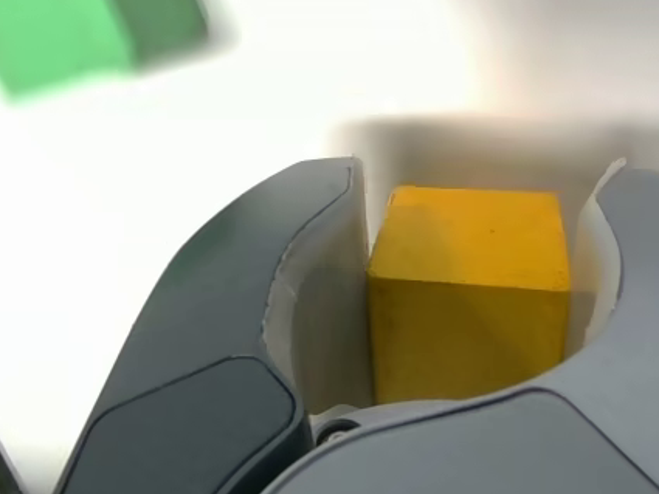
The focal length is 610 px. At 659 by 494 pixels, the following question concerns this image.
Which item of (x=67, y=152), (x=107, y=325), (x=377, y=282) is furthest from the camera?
(x=107, y=325)

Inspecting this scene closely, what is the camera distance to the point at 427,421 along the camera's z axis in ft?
0.202

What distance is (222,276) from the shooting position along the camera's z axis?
9.0 centimetres

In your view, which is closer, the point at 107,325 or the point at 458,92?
the point at 458,92

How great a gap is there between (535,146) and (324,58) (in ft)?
0.207

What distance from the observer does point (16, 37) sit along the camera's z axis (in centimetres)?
13.8

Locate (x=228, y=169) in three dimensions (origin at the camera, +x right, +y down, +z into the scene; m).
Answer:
(-0.031, -0.024, 0.191)

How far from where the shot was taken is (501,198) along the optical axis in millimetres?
139

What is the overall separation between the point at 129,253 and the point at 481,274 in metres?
0.144

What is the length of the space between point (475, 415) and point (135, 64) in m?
0.111

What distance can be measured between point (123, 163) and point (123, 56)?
0.070 metres

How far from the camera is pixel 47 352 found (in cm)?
26.2

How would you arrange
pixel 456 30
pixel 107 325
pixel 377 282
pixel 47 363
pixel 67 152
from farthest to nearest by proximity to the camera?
pixel 47 363 > pixel 107 325 > pixel 67 152 > pixel 456 30 > pixel 377 282

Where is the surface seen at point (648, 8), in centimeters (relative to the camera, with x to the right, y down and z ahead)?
(7.7, -5.7, 13.8)

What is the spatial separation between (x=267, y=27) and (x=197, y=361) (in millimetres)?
114

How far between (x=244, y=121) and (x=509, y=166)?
0.079 meters

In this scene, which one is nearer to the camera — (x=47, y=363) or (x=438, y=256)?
(x=438, y=256)

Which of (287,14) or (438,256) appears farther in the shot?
(287,14)

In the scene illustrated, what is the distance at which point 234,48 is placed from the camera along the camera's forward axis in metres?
0.169

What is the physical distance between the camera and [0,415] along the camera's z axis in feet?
0.970

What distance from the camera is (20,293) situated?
24.5cm

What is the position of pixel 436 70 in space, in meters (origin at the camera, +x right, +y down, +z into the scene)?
(0.029, -0.047, 0.159)

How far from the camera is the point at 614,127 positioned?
0.511 ft
